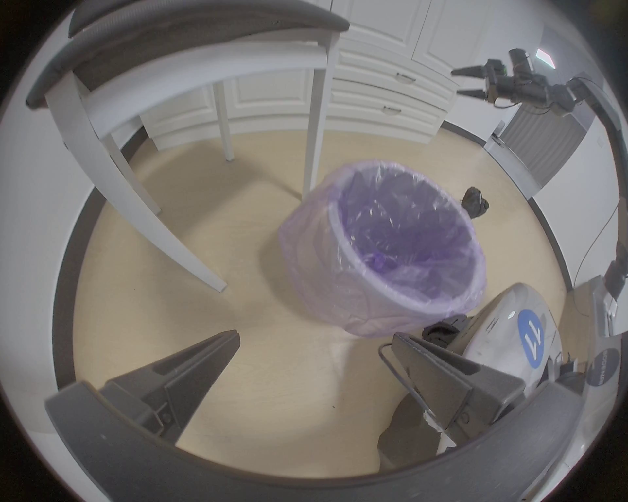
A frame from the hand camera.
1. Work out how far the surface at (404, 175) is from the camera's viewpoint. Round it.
24 cm.
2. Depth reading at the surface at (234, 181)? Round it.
51 cm.
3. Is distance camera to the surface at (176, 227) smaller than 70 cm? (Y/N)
Y.
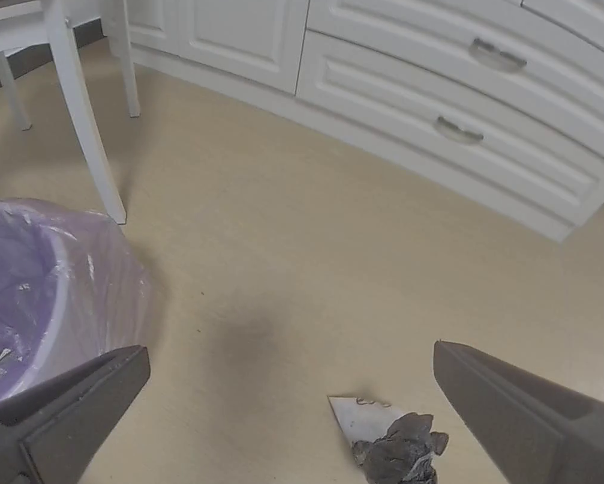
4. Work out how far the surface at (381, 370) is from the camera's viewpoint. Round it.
47 cm.
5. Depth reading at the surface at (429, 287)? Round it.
57 cm.
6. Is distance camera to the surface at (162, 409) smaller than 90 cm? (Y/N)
Y.
